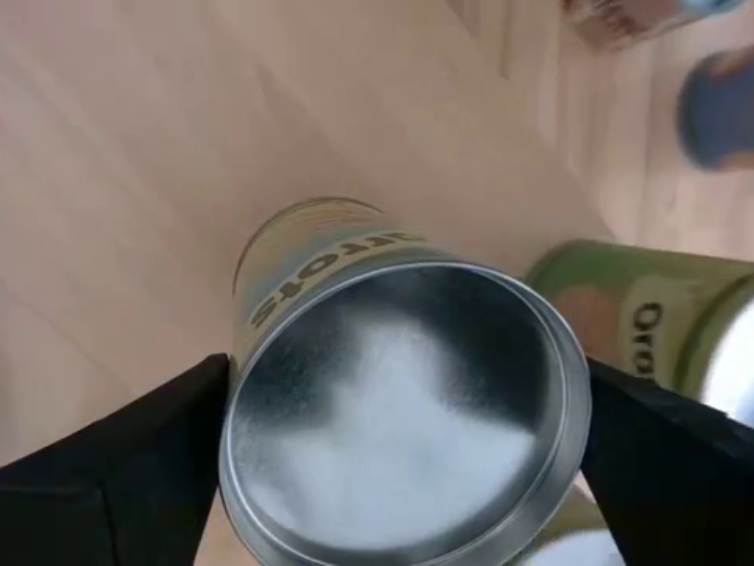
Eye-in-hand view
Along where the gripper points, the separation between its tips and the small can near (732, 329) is 0.03 meters.
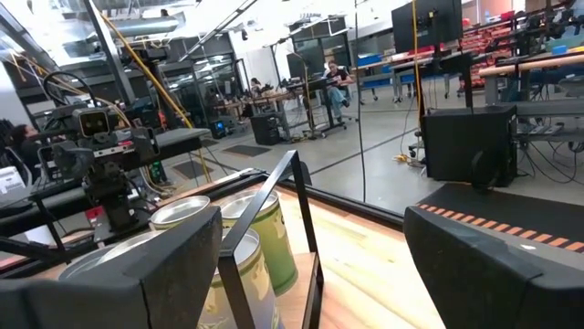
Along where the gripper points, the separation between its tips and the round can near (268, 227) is 0.15 meters.
